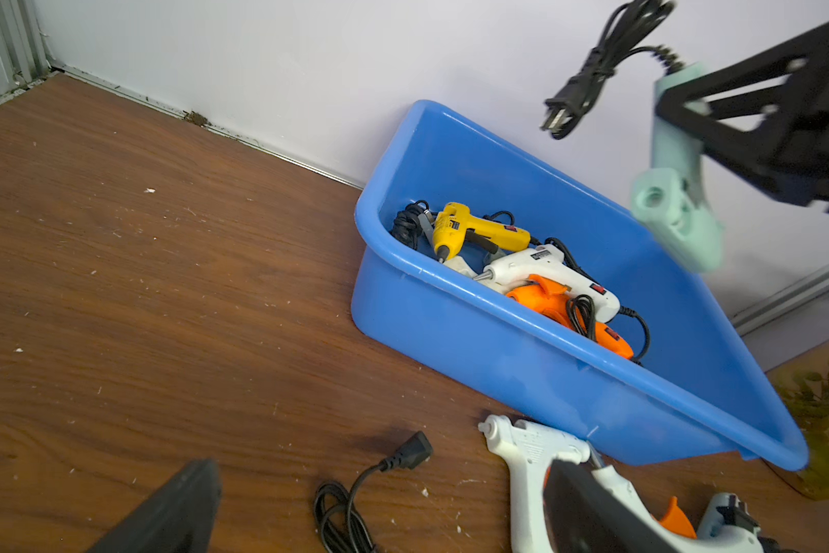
Still short of the yellow glue gun after the jaws advance 47 centimetres straight ahead?
No
From the fingertips, how far forward (along the gripper axis) is the blue storage box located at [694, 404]? Reply in plain English.
The blue storage box: 11.8 centimetres.
From the wrist camera, does the blue storage box show up left or right of the gripper? Reply in plain English.
Right.
Is the yellow glue gun found on the right side of the jaws from the camera's view?
Yes
